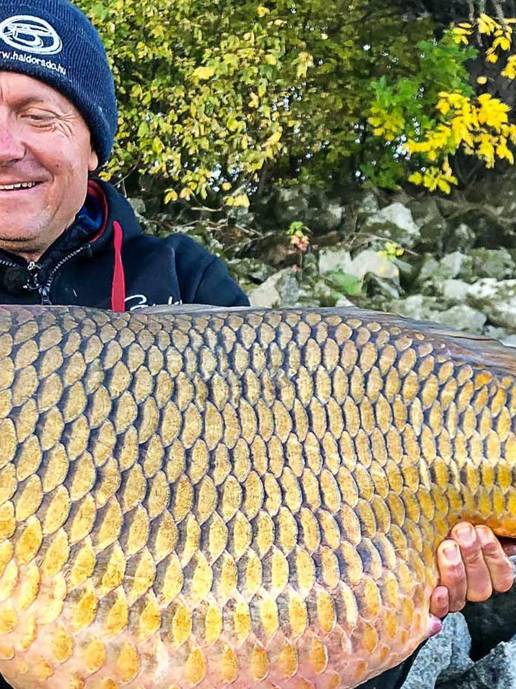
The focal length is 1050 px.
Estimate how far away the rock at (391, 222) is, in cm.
600.8
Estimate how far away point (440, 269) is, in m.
5.62
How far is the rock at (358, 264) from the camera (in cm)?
543.0
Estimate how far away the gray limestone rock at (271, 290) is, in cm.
480.9
